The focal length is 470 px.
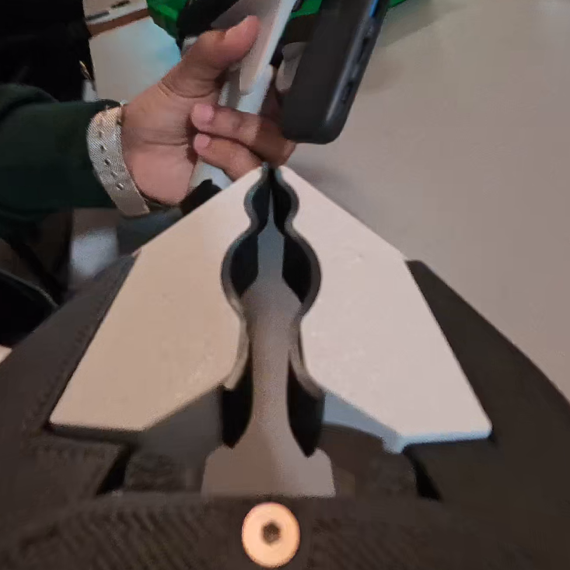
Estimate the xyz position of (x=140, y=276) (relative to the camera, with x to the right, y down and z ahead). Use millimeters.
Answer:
(-28, -3, 90)

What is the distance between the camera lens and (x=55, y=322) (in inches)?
3.19

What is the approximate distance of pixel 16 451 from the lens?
6.5 centimetres

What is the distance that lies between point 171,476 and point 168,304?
3.1 centimetres

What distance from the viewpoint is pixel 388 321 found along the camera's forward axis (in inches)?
3.28

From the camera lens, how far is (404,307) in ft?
0.281

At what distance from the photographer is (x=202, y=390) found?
7.2cm

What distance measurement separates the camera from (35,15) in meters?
0.853

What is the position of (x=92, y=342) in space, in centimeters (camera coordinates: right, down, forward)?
(-3.1, 0.8, 7.8)

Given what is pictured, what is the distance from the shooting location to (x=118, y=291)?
0.087 metres

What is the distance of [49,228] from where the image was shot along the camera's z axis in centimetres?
40.9

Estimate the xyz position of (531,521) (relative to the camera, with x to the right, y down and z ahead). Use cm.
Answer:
(2.8, 2.7, 6.1)

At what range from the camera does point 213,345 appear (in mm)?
78
